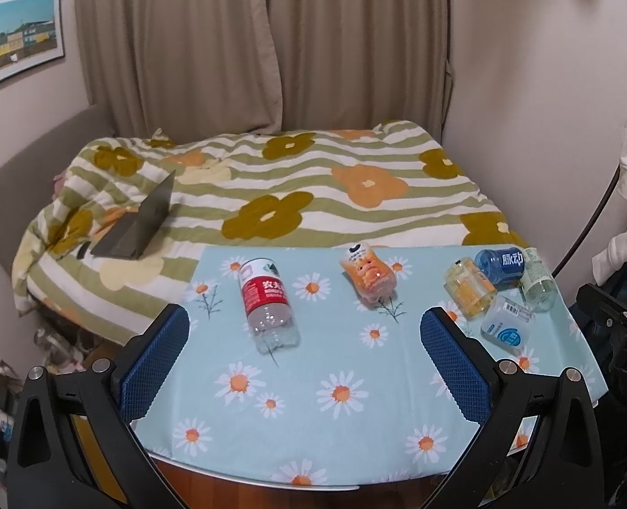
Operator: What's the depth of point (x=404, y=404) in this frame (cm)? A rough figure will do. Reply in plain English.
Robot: Point (x=404, y=404) is at a depth of 30 cm.
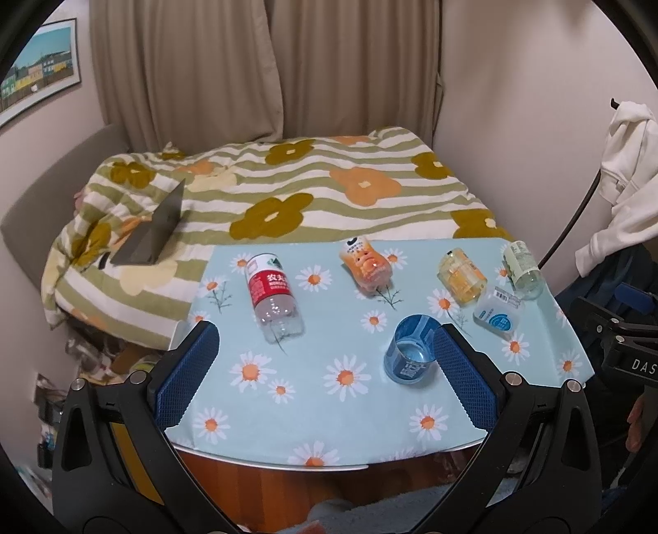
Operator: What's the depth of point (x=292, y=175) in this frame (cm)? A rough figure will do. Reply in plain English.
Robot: Point (x=292, y=175) is at a depth of 104 cm.
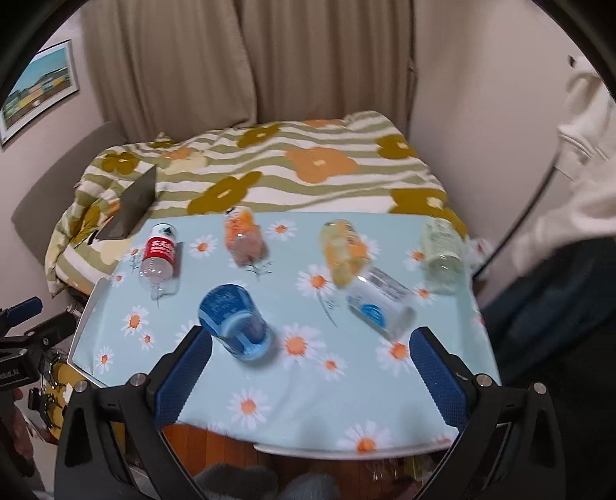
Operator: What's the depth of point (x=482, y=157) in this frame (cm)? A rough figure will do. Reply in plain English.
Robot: Point (x=482, y=157) is at a depth of 63 cm.
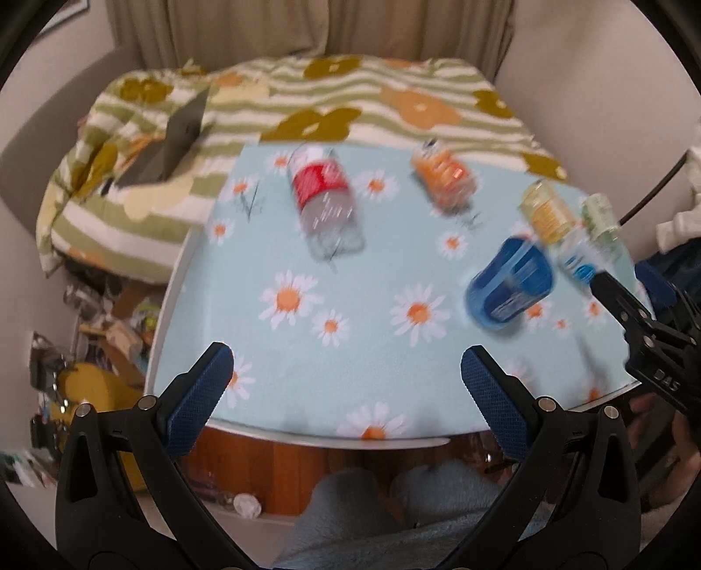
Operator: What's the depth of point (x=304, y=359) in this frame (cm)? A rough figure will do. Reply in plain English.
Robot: Point (x=304, y=359) is at a depth of 24 cm.
